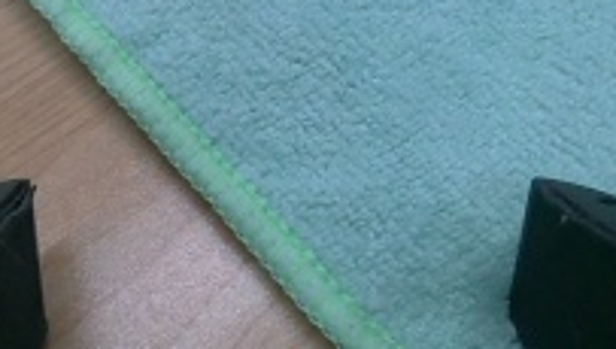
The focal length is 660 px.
Need depth of the cloth at (508, 50) from the camera.
Options: 0.117 metres | 0.031 metres | 0.049 metres | 0.075 metres
Answer: 0.117 metres
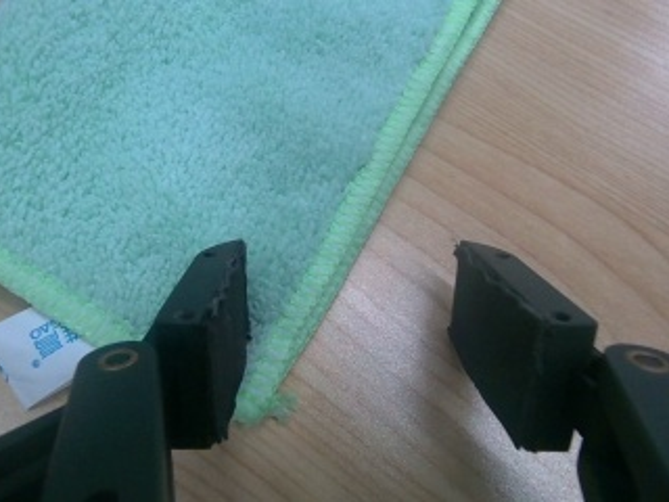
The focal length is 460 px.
Need depth of the spot at pixel (534, 224) from the camera.
Options: 0.268 metres | 0.056 metres | 0.122 metres
Answer: 0.122 metres
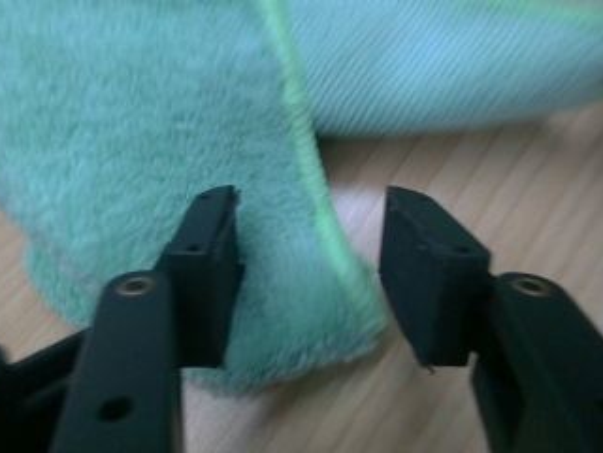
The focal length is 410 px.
Need depth of the cloth at (119, 123) from the camera.
Options: 0.052 metres | 0.240 metres | 0.111 metres
Answer: 0.111 metres
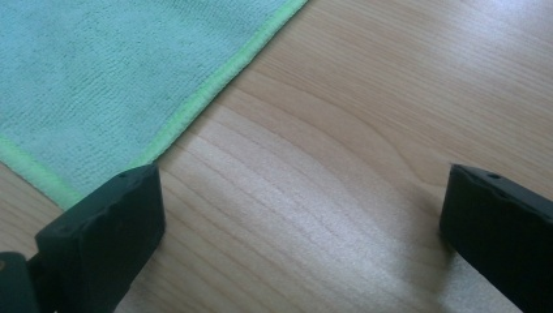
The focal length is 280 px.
Need depth of the cloth at (111, 78) from the camera.
Options: 0.067 metres | 0.124 metres
Answer: 0.124 metres
